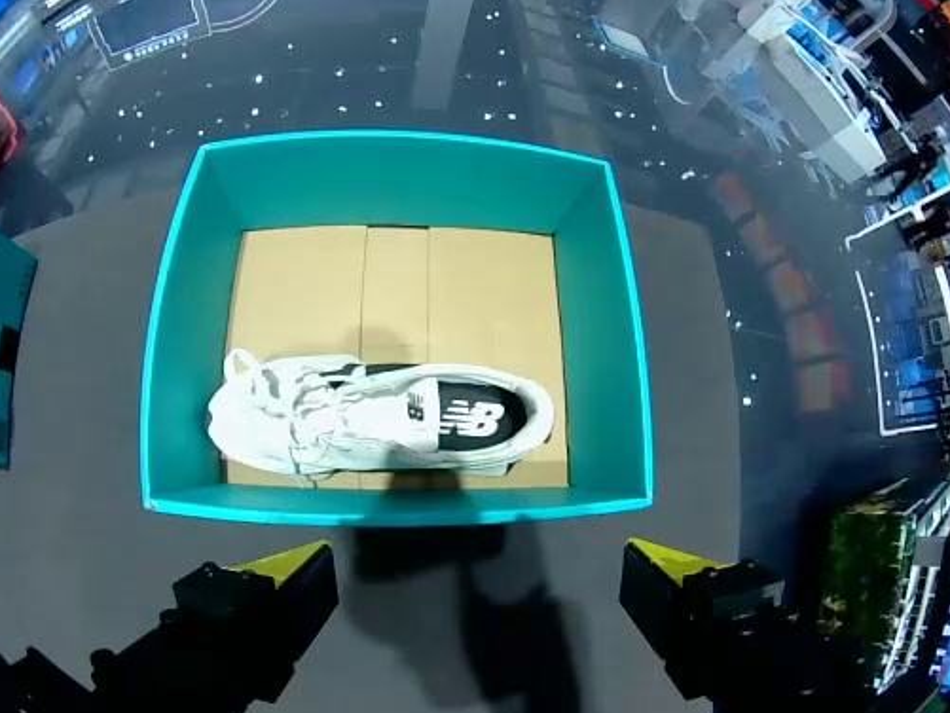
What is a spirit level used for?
A spirit level is used to check whether a surface is perfectly horizontal or vertical.
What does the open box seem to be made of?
It seems to be made of cardboard.
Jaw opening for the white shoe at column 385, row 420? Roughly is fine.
About 7 cm.
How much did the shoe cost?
I can't tell the shoe's price from the photo.
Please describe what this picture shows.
A white New Balance shoe lies in an open teal box on a grey surface, with two dark gripper parts with yellow tips at the bottom and a busy indoor space around it.
